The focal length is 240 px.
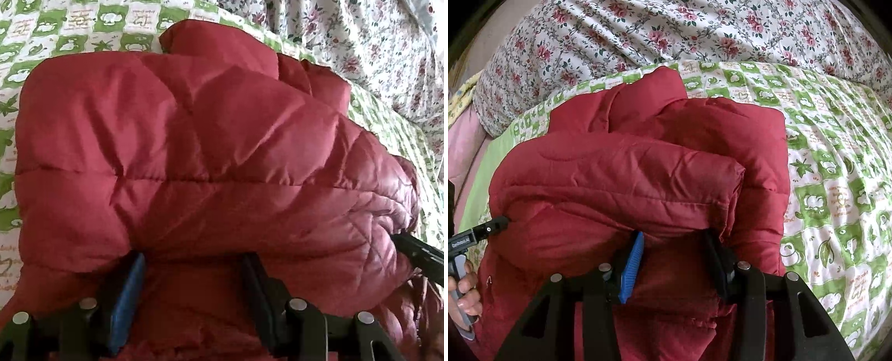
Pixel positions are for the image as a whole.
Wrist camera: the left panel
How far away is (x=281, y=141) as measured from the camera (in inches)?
4.44

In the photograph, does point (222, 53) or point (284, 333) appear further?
point (222, 53)

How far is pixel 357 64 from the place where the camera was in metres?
0.412

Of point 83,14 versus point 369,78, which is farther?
point 369,78

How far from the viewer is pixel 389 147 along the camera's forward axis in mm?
427

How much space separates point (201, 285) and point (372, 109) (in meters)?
0.537

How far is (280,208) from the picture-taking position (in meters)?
0.113

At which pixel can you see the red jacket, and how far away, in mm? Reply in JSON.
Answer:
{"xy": [205, 160], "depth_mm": 104}

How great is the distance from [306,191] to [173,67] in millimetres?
92

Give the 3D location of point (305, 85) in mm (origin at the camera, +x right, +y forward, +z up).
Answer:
(104, 268, 116)

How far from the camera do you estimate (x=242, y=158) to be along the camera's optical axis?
0.107m

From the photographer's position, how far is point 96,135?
90 millimetres

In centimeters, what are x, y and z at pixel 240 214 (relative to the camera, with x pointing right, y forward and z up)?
(0.9, 10.8, -1.5)

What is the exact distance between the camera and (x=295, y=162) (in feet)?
0.381

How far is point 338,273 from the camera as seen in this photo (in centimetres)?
12.2

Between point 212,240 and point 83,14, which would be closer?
point 212,240

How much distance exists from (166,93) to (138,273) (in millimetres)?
82

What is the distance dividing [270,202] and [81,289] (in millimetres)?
94
